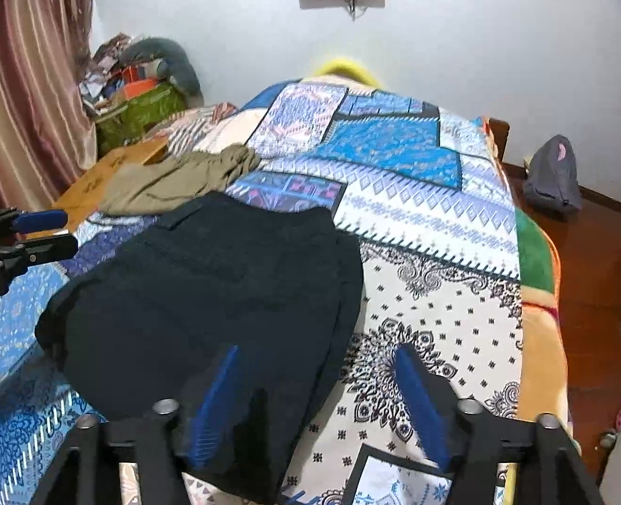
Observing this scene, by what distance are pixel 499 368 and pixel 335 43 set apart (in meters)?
1.521

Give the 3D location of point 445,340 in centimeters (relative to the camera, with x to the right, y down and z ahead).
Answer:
(11.7, 7.4, 22.6)

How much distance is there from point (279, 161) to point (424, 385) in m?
0.374

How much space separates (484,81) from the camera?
1075 millimetres

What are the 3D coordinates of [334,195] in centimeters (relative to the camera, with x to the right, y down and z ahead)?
(2.9, -6.8, 34.3)

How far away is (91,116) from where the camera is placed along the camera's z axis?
1.294 metres

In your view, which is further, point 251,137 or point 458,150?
point 251,137

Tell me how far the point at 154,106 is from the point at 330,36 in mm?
1029

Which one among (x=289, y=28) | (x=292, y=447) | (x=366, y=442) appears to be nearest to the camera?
(x=292, y=447)

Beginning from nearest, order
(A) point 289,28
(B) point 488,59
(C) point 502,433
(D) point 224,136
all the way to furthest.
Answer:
(C) point 502,433 → (D) point 224,136 → (B) point 488,59 → (A) point 289,28

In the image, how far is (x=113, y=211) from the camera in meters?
0.458

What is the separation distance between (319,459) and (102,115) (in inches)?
76.68

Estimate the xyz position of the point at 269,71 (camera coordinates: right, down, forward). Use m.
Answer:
(-0.228, -1.006, 1.386)

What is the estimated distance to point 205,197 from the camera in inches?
11.42

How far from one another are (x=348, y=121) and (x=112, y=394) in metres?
0.606

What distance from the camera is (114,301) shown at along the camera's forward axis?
0.198m

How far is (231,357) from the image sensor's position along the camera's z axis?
96 millimetres

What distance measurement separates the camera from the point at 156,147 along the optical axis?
2.633 feet

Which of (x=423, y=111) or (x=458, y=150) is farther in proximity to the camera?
(x=423, y=111)

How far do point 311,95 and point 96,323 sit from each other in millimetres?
666

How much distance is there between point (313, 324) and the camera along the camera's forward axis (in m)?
0.187

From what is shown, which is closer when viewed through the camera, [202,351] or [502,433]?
[502,433]

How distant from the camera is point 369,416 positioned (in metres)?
0.172
